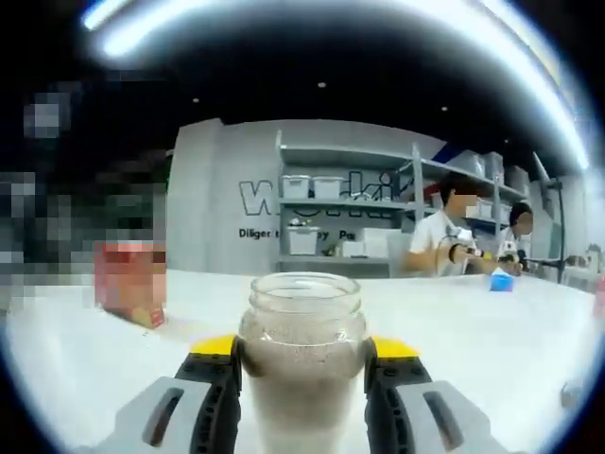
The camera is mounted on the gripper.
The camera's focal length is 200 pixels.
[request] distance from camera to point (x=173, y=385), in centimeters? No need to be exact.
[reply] about 5 centimeters
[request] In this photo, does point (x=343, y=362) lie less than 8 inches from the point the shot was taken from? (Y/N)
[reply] Y
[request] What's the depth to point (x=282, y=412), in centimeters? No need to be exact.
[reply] about 8 centimeters
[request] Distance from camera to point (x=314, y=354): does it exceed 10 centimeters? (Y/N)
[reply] N
